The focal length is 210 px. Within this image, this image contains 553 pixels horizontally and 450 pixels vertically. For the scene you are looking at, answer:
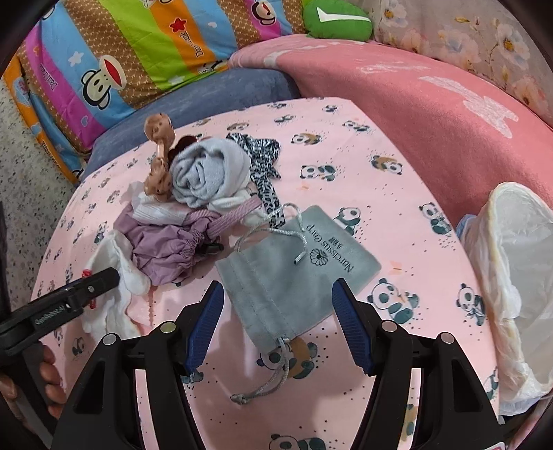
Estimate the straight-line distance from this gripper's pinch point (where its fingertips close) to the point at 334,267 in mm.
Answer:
40

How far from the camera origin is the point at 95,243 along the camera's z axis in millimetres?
204

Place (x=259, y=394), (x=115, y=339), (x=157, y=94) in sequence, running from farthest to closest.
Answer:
(x=157, y=94) → (x=259, y=394) → (x=115, y=339)

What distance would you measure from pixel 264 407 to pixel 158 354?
0.080 meters

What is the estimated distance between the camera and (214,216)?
0.148m

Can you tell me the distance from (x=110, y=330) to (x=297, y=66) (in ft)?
2.121

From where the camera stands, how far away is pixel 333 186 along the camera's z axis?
0.186 m

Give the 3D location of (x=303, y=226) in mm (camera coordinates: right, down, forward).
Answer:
(20, -5, 160)

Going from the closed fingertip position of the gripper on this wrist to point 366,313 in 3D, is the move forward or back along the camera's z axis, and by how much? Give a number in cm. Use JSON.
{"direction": "back", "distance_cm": 4.7}

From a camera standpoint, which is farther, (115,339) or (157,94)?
(157,94)

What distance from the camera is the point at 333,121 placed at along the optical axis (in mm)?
258

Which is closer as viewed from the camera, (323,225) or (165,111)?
(323,225)

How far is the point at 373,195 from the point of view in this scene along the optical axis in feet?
0.566

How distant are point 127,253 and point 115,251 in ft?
0.040

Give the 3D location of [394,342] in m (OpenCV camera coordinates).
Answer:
(0.043, 0.040, 0.063)

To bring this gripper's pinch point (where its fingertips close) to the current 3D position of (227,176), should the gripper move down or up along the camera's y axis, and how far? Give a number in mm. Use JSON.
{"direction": "up", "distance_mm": 74}

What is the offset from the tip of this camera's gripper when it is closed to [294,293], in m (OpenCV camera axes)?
(0.009, 0.001, 0.001)

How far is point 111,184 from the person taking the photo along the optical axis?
0.290m

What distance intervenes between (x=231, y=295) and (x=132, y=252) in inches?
4.11

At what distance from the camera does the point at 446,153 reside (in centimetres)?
24.2

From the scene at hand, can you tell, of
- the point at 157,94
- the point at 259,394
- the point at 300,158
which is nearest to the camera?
the point at 259,394

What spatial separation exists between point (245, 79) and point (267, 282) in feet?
2.086

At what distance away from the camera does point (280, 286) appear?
0.133 meters

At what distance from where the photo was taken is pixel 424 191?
0.166 meters

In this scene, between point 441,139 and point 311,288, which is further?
point 441,139

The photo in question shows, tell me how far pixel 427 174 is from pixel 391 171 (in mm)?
190

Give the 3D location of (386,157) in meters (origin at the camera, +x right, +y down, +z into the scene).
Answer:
(0.117, -0.081, 0.200)
